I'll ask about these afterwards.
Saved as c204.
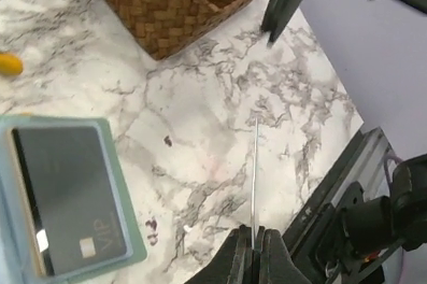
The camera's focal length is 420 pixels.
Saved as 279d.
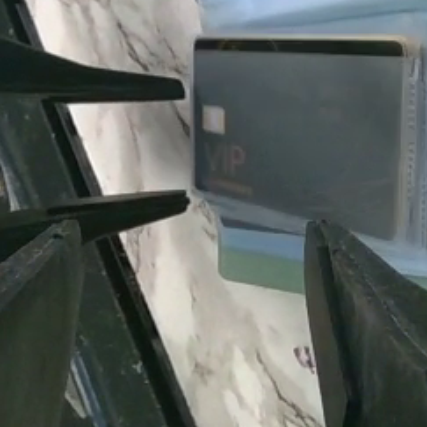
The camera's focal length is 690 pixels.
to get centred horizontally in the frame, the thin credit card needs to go left.
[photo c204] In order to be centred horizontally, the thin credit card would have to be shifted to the right.
